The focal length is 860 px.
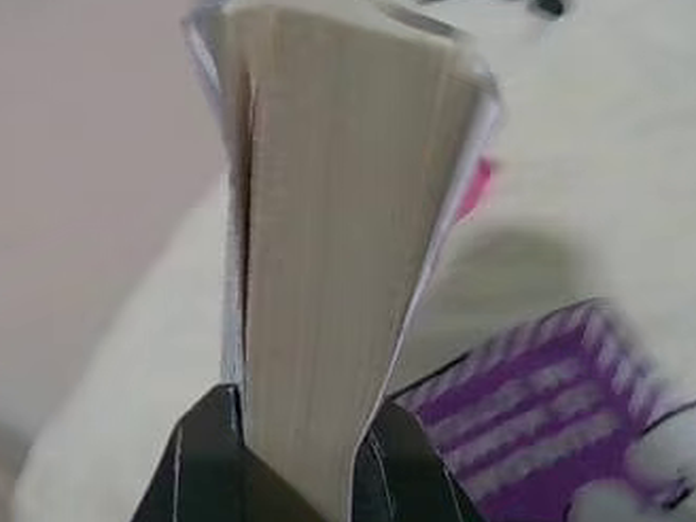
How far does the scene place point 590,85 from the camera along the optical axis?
0.412 m

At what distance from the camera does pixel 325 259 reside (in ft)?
0.279

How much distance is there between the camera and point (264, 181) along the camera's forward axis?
0.084 metres

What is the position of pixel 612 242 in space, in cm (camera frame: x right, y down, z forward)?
(10.0, -0.6, 34.8)

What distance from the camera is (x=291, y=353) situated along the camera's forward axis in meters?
0.084

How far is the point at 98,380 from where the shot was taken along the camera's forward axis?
0.388 meters

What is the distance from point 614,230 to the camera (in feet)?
1.155

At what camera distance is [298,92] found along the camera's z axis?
3.27 inches

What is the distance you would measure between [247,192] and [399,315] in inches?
0.76

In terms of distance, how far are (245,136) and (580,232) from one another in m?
0.292

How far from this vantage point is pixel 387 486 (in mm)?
81

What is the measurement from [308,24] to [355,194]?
1.7cm

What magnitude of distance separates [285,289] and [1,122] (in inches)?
29.33

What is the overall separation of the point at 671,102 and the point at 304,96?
33.1 centimetres

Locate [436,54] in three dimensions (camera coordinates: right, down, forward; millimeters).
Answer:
(8, -19, 84)

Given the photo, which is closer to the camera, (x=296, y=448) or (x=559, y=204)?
(x=296, y=448)

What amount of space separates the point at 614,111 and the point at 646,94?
0.045ft

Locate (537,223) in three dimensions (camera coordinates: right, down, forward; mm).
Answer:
(77, -15, 371)

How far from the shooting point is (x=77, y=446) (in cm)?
36.5

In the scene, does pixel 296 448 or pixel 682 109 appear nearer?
pixel 296 448

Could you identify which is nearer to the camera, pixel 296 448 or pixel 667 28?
pixel 296 448
